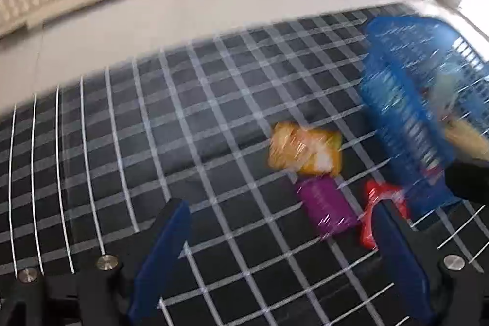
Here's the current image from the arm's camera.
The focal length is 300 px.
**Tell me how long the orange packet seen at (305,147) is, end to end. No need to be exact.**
Looks like 0.10 meters.

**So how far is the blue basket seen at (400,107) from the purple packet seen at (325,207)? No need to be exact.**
About 0.15 meters.

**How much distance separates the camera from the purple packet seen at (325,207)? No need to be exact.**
Approximately 0.34 meters.

